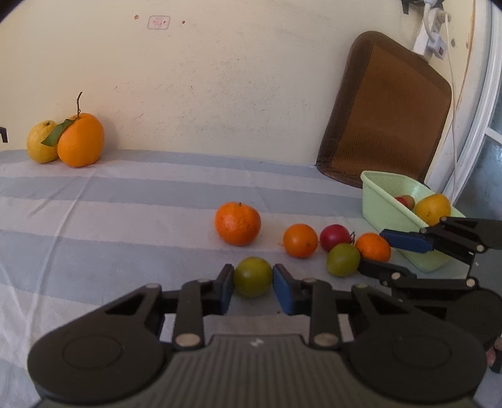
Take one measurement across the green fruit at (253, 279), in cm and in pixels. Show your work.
Physical size: about 2.8 cm
Opposite edges: (253, 256), (253, 298)
Apparent size = 298 - 256 = 42 px
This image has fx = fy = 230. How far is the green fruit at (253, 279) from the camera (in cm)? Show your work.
Distance from the camera = focal length * physical size / apparent size = 230 * 2.8 / 42 = 15.3 cm
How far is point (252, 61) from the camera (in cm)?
31.8
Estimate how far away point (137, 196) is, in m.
0.233
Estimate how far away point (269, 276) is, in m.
0.147
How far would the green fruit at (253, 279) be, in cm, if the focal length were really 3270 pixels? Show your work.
Distance from the camera = focal length * physical size / apparent size = 3270 * 2.8 / 42 = 218.0 cm
